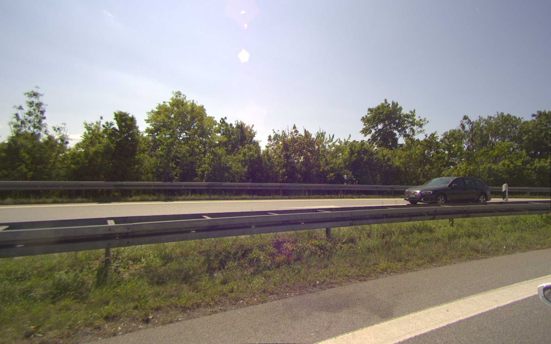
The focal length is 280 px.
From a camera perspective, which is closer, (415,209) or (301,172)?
(415,209)

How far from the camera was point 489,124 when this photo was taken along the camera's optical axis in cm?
3379

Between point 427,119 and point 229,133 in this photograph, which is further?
point 427,119

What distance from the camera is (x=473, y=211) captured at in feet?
24.5

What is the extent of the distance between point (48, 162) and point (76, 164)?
49.7 inches

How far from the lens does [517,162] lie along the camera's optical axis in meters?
26.4

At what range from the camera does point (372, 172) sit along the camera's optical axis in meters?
20.1

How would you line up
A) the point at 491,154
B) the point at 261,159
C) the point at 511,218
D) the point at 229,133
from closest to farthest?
the point at 511,218 < the point at 261,159 < the point at 229,133 < the point at 491,154

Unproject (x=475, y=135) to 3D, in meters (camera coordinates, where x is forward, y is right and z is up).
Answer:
(35.23, 24.65, 4.66)

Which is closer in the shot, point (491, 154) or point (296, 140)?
point (296, 140)

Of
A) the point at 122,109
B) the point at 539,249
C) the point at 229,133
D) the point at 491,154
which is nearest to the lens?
the point at 539,249

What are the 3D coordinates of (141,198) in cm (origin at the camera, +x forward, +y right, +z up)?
(1224, -592, -103)

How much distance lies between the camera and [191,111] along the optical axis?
21.3 metres

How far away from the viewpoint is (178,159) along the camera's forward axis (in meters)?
16.5

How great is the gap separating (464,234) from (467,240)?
2.56ft

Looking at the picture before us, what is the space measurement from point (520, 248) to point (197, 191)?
14.8m

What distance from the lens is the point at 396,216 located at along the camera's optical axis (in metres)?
6.34

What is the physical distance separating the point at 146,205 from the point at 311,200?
7.30 metres

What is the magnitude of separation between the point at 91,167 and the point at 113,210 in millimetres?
5219

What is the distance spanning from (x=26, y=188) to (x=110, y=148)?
12.1 ft

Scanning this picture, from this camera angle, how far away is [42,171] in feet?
41.2

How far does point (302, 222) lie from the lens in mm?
5193

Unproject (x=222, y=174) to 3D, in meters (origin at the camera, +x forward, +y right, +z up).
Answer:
(17.18, -3.34, -0.03)
